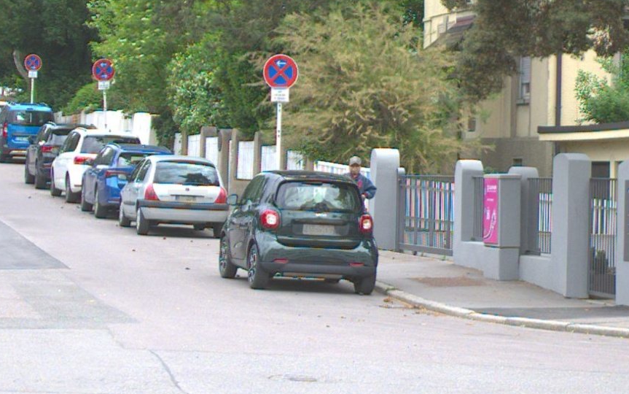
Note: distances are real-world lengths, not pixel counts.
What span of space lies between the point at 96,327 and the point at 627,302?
30.9 feet

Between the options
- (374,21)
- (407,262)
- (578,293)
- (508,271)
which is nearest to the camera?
(578,293)

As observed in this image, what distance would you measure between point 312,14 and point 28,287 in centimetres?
2071

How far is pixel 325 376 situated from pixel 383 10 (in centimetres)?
2949

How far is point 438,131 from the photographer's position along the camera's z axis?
4830 centimetres

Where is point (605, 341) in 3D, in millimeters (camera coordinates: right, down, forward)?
(3012, 1486, 25841)

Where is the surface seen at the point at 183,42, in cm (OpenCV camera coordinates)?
(-299, -350, 5713)

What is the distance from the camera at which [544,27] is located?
30967 millimetres

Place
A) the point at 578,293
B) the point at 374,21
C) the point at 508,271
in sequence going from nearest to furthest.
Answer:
the point at 578,293
the point at 508,271
the point at 374,21

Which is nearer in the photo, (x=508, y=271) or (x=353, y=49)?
(x=508, y=271)

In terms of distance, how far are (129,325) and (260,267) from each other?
949 cm

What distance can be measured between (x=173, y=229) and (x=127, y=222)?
14.2ft

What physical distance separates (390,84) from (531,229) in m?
14.6

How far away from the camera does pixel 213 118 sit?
6278cm

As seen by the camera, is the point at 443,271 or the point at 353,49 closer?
the point at 443,271

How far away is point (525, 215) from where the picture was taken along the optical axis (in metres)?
33.6

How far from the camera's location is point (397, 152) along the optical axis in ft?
140

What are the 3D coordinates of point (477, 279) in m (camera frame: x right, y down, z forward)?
(2.22, 1.12, 34.08)

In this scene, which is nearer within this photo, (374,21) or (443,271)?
(443,271)

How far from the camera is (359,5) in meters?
49.4

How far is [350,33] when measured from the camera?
47.6m

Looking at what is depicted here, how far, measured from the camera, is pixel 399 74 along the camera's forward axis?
48.8 metres

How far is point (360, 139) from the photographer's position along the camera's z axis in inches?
1899
